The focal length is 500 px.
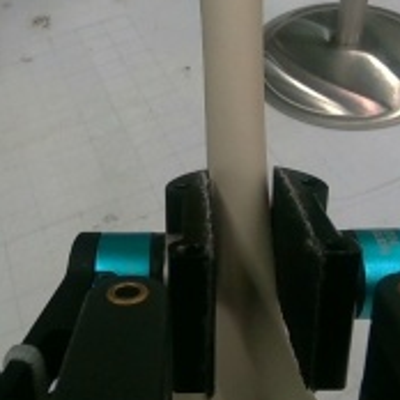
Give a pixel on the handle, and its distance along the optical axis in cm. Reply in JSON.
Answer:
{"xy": [233, 93], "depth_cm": 9.2}

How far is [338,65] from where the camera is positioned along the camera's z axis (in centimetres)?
35.7

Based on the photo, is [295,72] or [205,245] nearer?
[205,245]

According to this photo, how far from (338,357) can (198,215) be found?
0.031 metres

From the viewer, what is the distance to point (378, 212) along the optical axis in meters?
0.288

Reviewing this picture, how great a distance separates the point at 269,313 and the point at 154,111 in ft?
0.920

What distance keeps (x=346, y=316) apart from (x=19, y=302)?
0.234 metres

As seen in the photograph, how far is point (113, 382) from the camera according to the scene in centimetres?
5.1

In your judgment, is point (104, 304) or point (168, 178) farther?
point (168, 178)

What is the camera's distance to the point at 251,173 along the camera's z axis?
9.4 centimetres

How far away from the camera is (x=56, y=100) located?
1.231 ft

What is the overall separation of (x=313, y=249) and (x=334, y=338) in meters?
0.014

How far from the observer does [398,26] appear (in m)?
0.383

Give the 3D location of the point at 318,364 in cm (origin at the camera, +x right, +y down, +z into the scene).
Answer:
(1.8, 2.5, 7.6)

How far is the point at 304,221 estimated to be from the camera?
0.081 m

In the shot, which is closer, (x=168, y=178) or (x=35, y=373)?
(x=35, y=373)

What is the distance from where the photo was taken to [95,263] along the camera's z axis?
79 millimetres

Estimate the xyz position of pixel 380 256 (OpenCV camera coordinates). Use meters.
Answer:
(0.027, 0.009, 0.077)
